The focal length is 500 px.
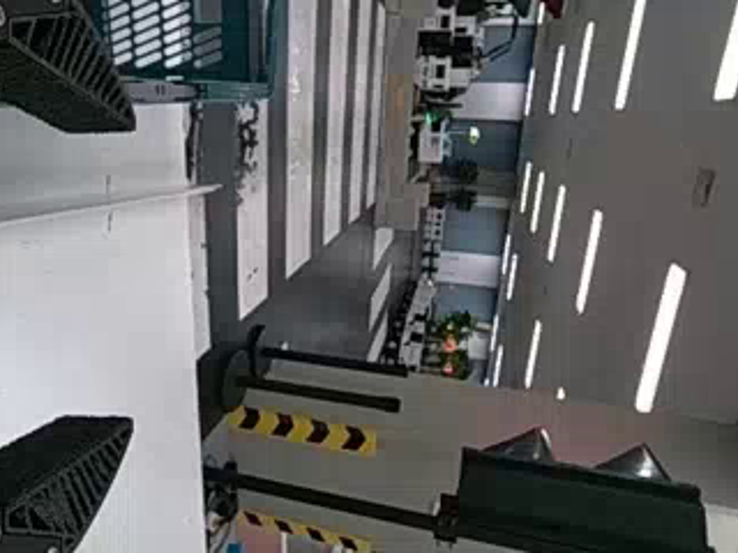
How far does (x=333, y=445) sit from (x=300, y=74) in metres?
2.25

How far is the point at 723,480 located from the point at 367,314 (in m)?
4.90

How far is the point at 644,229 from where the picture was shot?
15.430 ft

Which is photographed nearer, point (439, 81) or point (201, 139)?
point (201, 139)

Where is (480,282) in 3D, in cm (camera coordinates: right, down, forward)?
(318.3, 16.6, 1486.7)

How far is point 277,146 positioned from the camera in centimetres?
290.0

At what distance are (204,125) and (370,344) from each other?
5.85 meters

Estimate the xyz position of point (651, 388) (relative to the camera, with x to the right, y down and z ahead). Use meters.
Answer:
(2.175, 0.869, 4.087)

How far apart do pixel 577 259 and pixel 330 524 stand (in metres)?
5.44

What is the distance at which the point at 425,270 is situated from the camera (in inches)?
589.24

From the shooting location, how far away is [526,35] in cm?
1321.4

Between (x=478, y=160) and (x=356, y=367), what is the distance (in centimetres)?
1230.7

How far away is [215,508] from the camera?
2436 millimetres

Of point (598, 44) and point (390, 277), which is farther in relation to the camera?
point (390, 277)

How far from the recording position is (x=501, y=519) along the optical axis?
167.4 centimetres

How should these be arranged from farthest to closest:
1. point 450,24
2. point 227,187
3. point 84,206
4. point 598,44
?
1. point 450,24
2. point 598,44
3. point 227,187
4. point 84,206

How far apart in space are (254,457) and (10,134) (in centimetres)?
258.8

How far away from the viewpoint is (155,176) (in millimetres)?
516

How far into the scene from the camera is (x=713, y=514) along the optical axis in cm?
224.4

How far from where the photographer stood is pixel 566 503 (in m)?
1.66

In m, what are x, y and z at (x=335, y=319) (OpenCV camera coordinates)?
(-0.349, 0.429, 5.030)

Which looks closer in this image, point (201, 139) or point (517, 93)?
point (201, 139)

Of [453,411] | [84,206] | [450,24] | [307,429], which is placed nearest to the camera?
[84,206]
